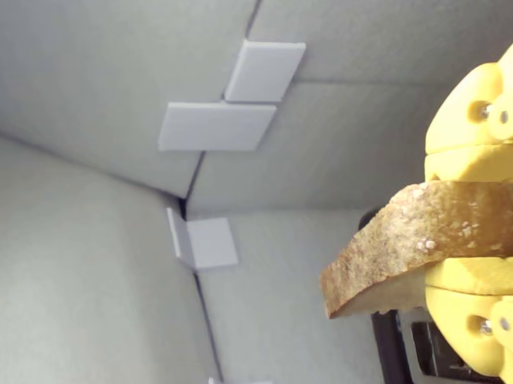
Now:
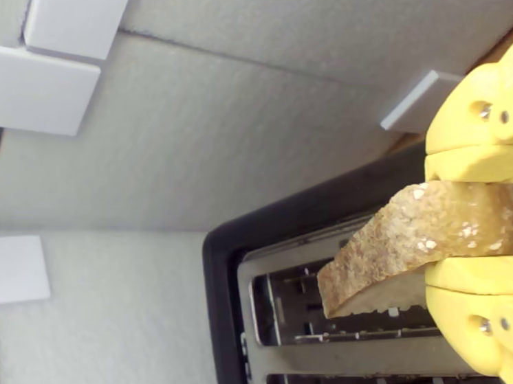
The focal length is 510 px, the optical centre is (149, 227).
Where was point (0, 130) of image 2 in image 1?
[203, 152]
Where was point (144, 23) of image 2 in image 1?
[310, 74]
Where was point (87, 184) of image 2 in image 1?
[263, 180]
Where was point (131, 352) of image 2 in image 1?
[301, 305]
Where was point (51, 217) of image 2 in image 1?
[235, 204]
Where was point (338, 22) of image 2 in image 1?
[471, 46]
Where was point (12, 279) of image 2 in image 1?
[211, 251]
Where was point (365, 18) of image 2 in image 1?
[495, 40]
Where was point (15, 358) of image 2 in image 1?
[218, 306]
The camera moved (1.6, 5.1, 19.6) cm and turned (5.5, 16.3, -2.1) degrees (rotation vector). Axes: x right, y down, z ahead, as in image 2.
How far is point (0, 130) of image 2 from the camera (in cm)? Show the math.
Match in image 1: (203, 152)
Lens distortion: small
With the camera's turn undone = (203, 152) rotated by (-5.5, -16.3, 2.1) degrees = (59, 201)
Shift in y = 201 - 130 = 71 px
Pixels from centre = 201 - 227 = -26 px
Depth = (focal length * move down - pixels from centre * move ahead) / shift = (510 * 5.1 - (-26) * 19.6) / 71 = (2601 - (-509.6)) / 71 = 3110.6 / 71 = 43.8 cm
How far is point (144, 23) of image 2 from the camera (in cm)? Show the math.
Match in image 1: (310, 74)
Lens distortion: small
With the camera's turn undone = (310, 74) rotated by (-5.5, -16.3, 2.1) degrees = (162, 135)
Shift in y = 135 - 23 = 112 px
Pixels from centre = 135 - 227 = -92 px
Depth = (focal length * move down - pixels from centre * move ahead) / shift = (510 * 5.1 - (-92) * 19.6) / 112 = (2601 - (-1803.2)) / 112 = 4404.2 / 112 = 39.3 cm
